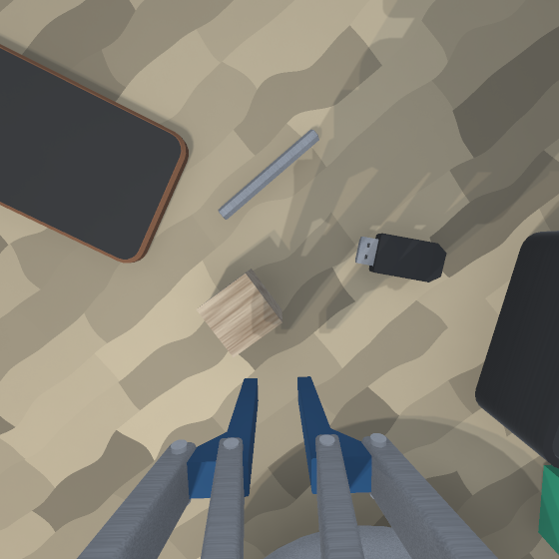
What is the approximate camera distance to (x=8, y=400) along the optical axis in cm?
18.1

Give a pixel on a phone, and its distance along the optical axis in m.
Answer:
(83,161), 0.159 m

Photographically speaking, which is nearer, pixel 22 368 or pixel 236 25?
pixel 236 25

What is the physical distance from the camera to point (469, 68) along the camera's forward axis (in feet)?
0.528

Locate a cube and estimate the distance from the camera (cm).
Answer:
(242,312), 14.6 cm

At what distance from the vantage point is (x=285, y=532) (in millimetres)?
190

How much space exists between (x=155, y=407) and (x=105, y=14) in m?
0.209

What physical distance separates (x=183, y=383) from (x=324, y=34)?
0.200 meters

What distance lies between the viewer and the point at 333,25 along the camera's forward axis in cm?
15.9

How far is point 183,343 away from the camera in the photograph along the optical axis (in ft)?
0.582

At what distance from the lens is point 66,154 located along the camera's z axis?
15.8 cm

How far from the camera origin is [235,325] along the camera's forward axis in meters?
0.147

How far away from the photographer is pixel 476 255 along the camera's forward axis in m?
0.172

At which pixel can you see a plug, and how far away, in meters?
(401,257), 0.162 meters

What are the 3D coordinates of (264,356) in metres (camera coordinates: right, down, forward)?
(-0.009, 0.044, 0.178)

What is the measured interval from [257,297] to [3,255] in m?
0.144

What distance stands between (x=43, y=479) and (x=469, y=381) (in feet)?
0.837

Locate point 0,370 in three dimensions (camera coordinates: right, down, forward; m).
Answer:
(-0.159, 0.052, 0.179)
